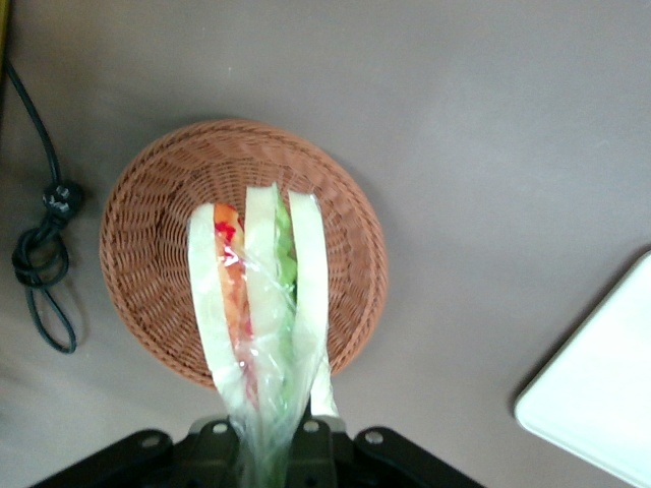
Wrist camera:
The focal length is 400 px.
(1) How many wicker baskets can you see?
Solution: Just one.
(2) The sandwich at <260, 315> to the spot at <160, 290>, how far? I need it in cm.
Solution: 35.7 centimeters
(3) how far away is the spot at <426, 89> from the camera in this shot
I need it in cm.
Solution: 37.8 centimeters
(4) Compare the depth of the spot at <525, 156> and the spot at <160, 290>; which is closer to the camera?
Solution: The spot at <525, 156>
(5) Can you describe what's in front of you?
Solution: My gripper is at the bottom of the view, by a sandwich in clear plastic wrap that is over a round, brown woven basket. A looped black cord lies on the left, and part of a white object with a rounded corner shows on the right.
(6) Tell me if the sandwich at <260, 315> is nearer to the camera than 5.8 centimeters.
Solution: No
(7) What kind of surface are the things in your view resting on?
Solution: They are resting on a plain, smooth grey surface.
